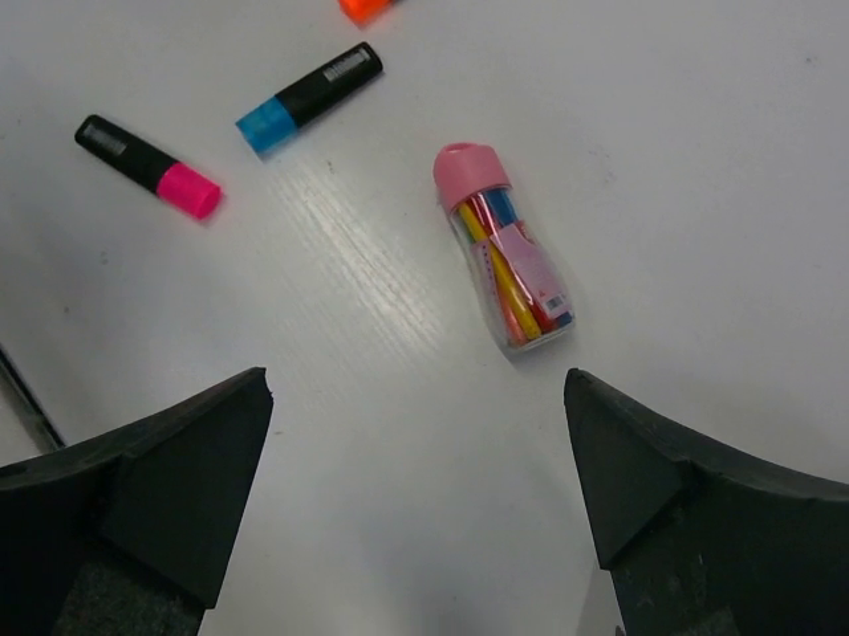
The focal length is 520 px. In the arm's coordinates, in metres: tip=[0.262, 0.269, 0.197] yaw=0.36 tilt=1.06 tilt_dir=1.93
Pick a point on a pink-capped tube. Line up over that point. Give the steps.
Pink-capped tube: at (504, 253)
Spot straight below the gripper: (429, 398)
Error right in the picture ≈ 0.043 m
Error up in the picture ≈ 0.079 m
Picture right, in the arm's axes = (cos(yaw), sin(yaw)) = (cos(0.36), sin(0.36)) = (0.936, 0.352)
Picture up, in the arm's axes = (-sin(yaw), cos(yaw)) = (-0.352, 0.936)
Move = error right × picture right + error up × picture up = 0.043 × (0.936, 0.352) + 0.079 × (-0.352, 0.936) = (0.012, 0.089) m
Target = tip + move = (0.262, 0.269) + (0.012, 0.089) = (0.274, 0.358) m
Length of the move = √(0.012² + 0.089²) = 0.090 m
Lined up to begin with (within 0.02 m)? 0.090 ≥ 0.02, so no
